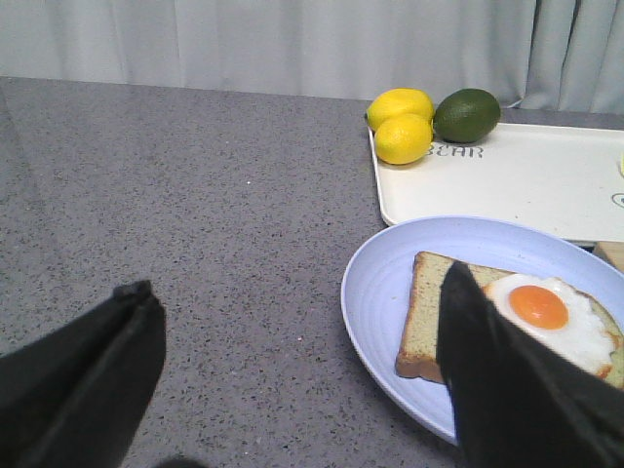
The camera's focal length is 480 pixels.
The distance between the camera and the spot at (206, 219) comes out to 45.5 cm.
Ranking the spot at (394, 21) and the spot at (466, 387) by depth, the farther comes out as the spot at (394, 21).
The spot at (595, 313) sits 33.5 cm from the camera.
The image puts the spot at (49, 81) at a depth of 74.2 cm.
